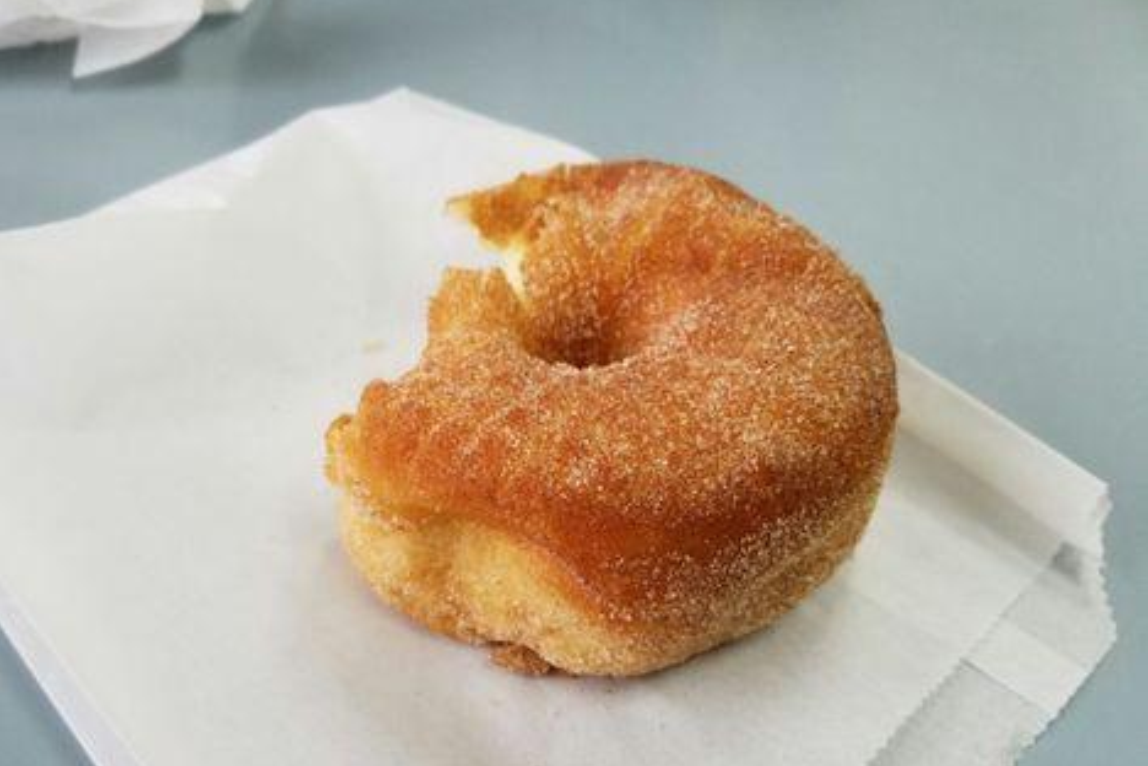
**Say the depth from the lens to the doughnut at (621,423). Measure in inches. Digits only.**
11.5

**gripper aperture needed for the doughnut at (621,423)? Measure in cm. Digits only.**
9.0

